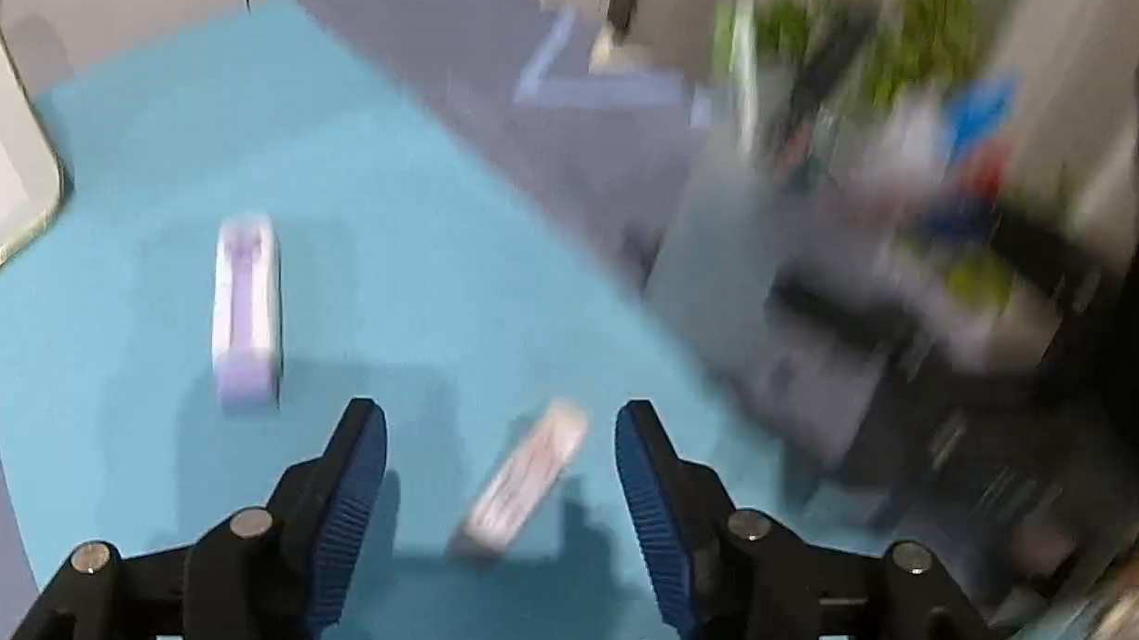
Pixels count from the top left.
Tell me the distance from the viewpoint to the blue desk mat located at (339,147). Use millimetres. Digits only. 261
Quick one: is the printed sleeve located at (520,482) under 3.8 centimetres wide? Yes.
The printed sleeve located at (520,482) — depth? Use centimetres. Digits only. 16.3
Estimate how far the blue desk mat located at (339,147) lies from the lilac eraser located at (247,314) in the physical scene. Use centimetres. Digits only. 10.8
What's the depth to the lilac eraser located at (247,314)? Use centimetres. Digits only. 18.3
